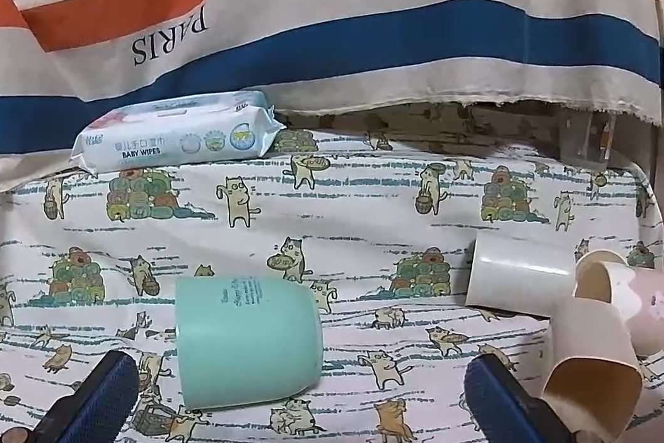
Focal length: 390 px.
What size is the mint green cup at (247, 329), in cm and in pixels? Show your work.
Real size ~ 8.4 cm
Endpoints: (244, 276), (253, 404)
Size in pixels = sqrt((253 - 244)**2 + (404 - 276)**2) = 128 px
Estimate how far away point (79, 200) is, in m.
0.35
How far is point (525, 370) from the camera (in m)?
0.27
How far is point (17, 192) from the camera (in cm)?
34.4
